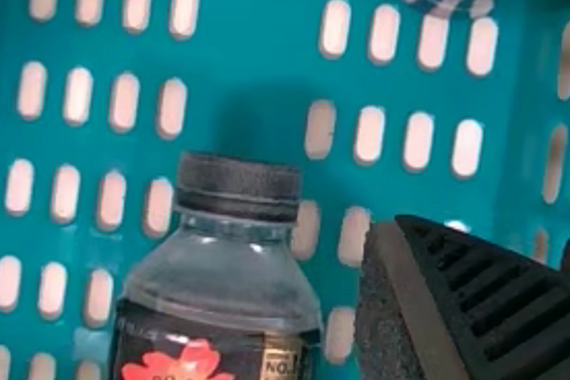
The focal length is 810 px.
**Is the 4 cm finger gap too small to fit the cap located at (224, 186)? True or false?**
false

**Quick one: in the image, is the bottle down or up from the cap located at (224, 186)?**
down

